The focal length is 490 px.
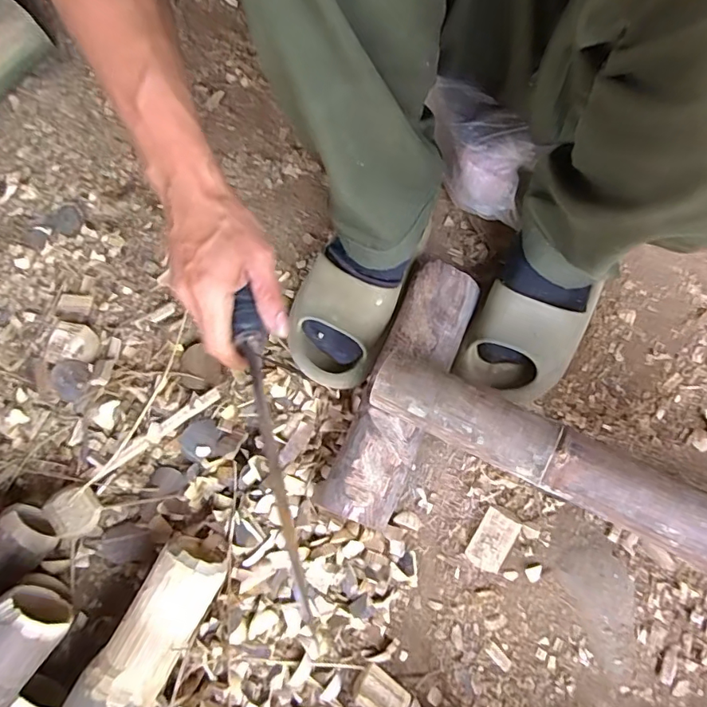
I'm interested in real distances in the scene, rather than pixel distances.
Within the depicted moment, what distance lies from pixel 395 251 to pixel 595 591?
36.6 centimetres

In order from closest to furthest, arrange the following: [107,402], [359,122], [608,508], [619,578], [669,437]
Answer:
[359,122] → [608,508] → [619,578] → [669,437] → [107,402]

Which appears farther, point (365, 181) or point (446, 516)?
point (446, 516)

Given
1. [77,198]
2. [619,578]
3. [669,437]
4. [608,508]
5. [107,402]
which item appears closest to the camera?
[608,508]

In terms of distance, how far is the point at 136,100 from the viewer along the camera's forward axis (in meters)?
0.346

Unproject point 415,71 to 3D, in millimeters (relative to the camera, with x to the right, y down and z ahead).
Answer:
(40, -172, 314)

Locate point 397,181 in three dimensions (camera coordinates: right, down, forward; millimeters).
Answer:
(37, -134, 399)

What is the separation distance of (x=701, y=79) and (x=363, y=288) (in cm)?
36.3

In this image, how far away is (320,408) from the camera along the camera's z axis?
51.6 cm

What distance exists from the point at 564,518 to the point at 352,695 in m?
0.262

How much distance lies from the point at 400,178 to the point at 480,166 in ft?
0.466

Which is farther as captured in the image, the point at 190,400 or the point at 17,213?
the point at 17,213

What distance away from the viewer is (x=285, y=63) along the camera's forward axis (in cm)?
28.1

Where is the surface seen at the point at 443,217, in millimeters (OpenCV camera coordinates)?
(111, -160, 594)

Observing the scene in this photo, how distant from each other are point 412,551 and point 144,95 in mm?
432

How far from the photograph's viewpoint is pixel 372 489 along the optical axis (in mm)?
448

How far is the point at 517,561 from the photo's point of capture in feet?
1.484

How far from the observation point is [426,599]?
462 mm

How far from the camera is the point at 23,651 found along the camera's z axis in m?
0.386

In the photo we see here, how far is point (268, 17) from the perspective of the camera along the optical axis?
25.8 centimetres

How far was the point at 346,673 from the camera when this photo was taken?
1.466 feet

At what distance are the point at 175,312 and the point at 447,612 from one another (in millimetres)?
438

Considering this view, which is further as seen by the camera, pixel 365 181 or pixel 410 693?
pixel 410 693
